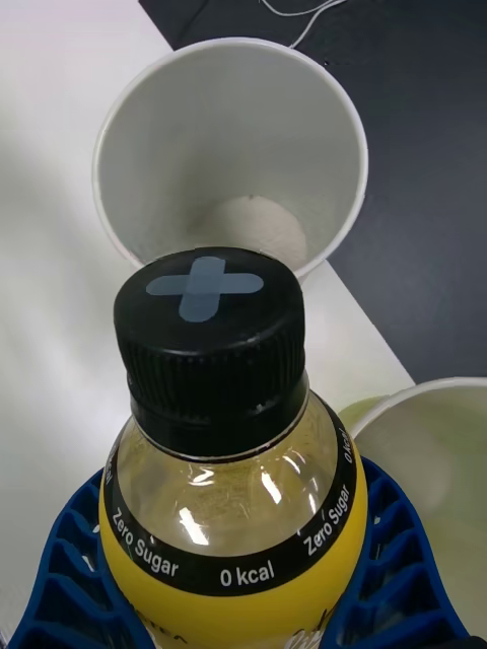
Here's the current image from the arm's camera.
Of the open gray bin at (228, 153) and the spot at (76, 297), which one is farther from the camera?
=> The spot at (76, 297), by depth.
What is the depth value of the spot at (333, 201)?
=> Looks like 35.6 cm.
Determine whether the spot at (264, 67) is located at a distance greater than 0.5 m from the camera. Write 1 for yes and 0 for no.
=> 0
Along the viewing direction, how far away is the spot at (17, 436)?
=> The spot at (17, 436) sits about 52.1 cm away.
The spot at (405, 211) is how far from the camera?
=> Looks like 122.2 cm.
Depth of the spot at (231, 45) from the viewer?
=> Approximately 30.8 cm.
